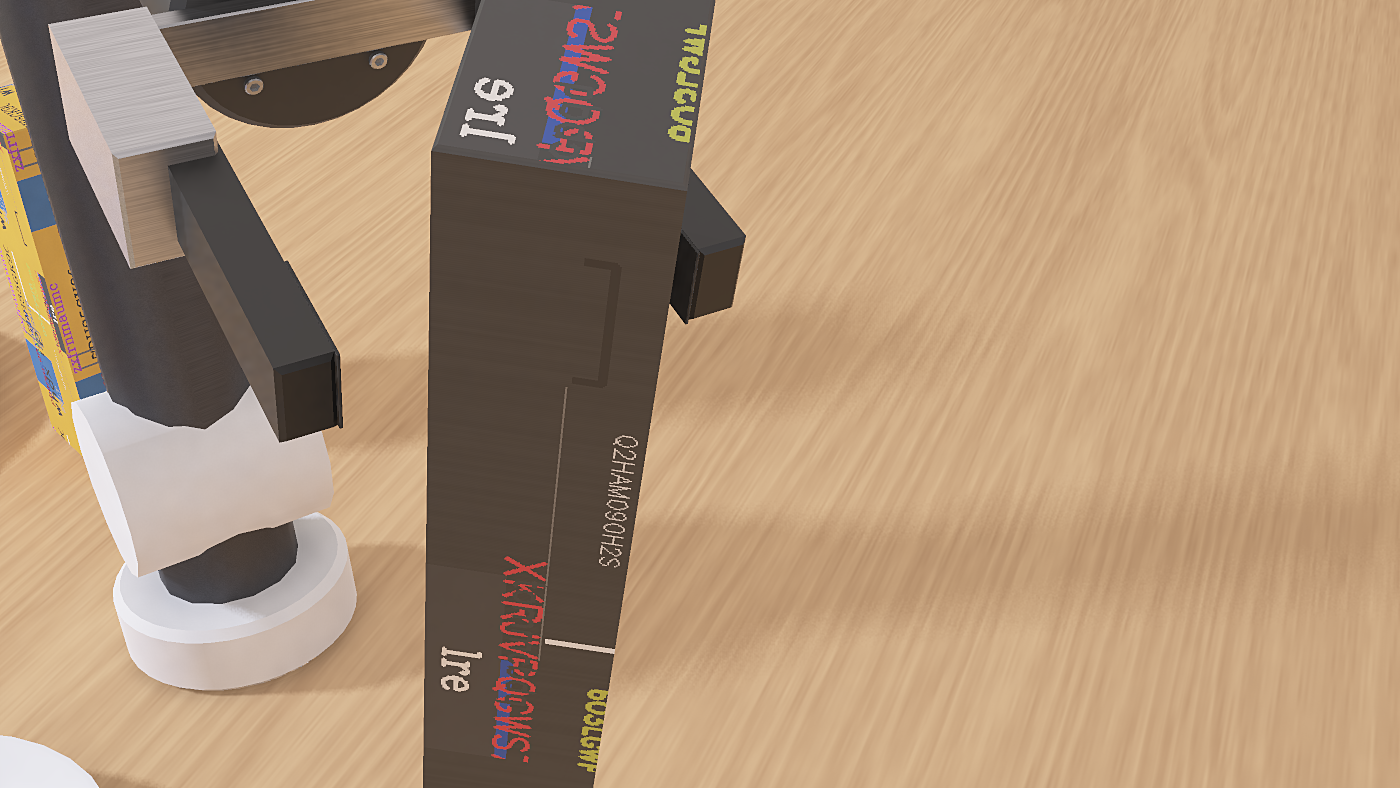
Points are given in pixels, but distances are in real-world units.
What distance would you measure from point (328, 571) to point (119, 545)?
93 mm

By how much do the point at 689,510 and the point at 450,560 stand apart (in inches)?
21.19

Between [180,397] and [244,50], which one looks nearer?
[244,50]

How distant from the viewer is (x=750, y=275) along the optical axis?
3.504ft

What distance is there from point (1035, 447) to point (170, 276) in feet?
1.49

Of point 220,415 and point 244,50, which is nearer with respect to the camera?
point 244,50

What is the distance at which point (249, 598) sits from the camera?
2.444 feet

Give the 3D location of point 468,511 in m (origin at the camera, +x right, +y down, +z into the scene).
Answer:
(-0.042, 0.021, 0.300)

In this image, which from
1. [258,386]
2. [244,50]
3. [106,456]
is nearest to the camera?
[258,386]

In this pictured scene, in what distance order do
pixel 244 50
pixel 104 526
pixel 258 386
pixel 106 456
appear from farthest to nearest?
pixel 104 526 → pixel 106 456 → pixel 244 50 → pixel 258 386

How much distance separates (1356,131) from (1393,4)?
0.30 m

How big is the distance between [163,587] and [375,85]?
39.0 cm

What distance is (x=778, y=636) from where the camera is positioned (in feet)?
2.48

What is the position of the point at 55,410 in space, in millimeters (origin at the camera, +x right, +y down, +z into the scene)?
(-364, 9, 927)

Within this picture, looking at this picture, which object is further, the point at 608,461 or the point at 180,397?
the point at 180,397

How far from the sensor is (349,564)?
30.72 inches

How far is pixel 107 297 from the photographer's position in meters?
0.68

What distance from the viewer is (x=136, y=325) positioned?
2.224 ft

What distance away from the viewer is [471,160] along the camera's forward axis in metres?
0.24

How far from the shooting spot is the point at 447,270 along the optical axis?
0.26 metres

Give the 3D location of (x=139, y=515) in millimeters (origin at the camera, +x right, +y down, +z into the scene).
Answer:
(-235, 51, 689)

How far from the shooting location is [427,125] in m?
1.32

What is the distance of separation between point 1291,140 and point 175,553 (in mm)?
866
